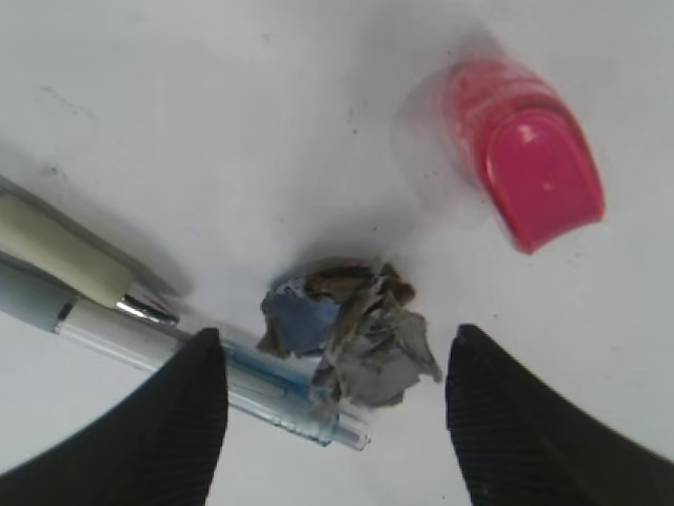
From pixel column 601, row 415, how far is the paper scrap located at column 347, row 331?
about 9.7 cm
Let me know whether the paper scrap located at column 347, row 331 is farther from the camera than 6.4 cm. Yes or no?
yes
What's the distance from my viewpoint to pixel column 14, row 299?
about 13.8 cm
